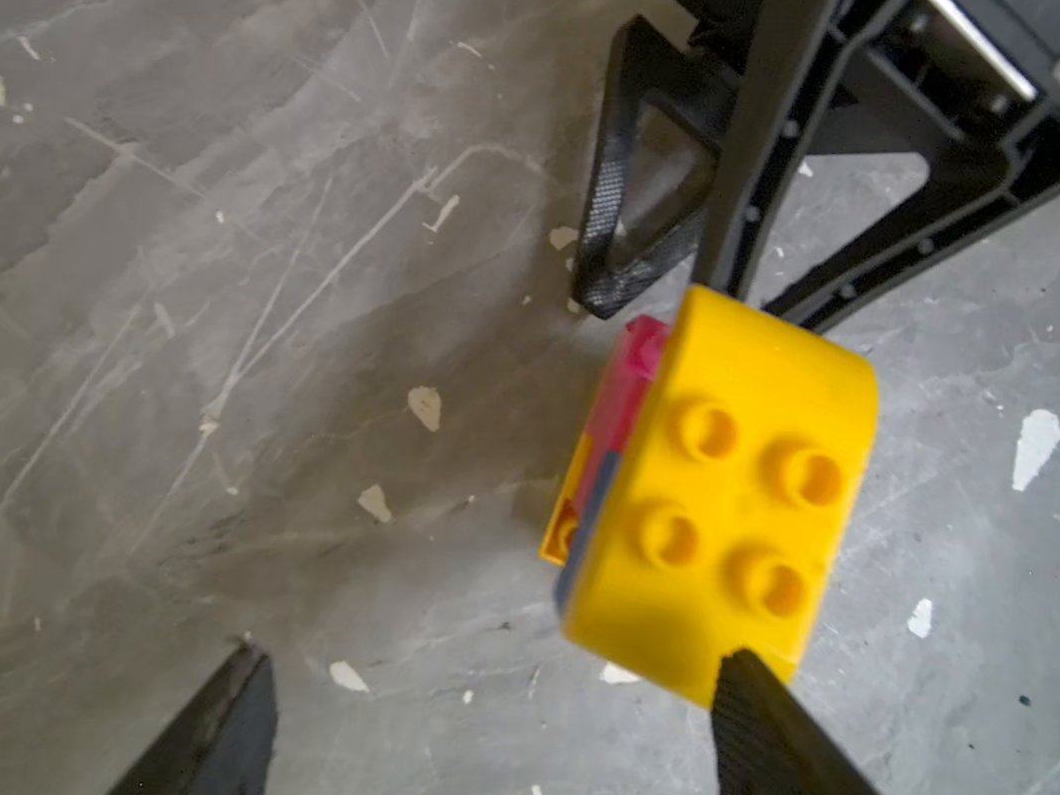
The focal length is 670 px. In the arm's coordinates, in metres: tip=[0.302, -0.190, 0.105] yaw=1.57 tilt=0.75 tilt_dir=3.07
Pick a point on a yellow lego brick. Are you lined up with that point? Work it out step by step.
Yellow lego brick: at (707, 557)
Where the gripper would land if it went straight down: (462, 597)
Error right in the picture ~ 0.035 m
Error up in the picture ~ 0.015 m
Picture right, in the arm's axes = (cos(yaw), sin(yaw)) = (cos(1.57), sin(1.57)) = (0.001, 1.000)
Picture up, in the arm's axes = (-sin(yaw), cos(yaw)) = (-1.000, 0.001)
Move = error right * picture right + error up * picture up = 0.035 * (0.001, 1.000) + 0.015 * (-1.000, 0.001) = (-0.015, 0.035) m
Goal = tip + move = (0.302, -0.190) + (-0.015, 0.035) = (0.287, -0.155) m
Distance to move = sqrt((-0.015)**2 + 0.035**2) = 0.038 m
Lined up (within 0.02 m)? 0.038 >= 0.02, so no
